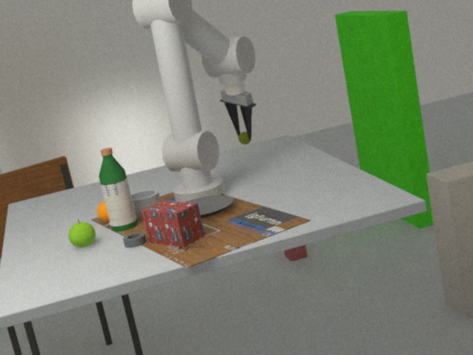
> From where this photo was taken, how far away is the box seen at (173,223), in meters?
About 1.86 m
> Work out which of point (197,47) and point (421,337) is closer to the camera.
Point (197,47)
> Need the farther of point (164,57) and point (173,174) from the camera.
Point (173,174)
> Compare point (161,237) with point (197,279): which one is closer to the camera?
Point (161,237)
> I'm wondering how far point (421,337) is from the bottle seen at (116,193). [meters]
About 1.49 m
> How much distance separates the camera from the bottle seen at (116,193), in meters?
About 2.06 m
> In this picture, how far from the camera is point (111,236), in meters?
About 2.07 m
